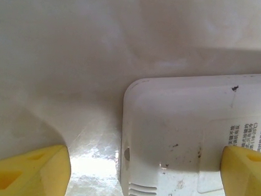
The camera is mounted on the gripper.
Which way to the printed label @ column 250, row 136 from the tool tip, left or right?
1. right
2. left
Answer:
1
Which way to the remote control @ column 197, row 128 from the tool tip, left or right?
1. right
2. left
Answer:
1
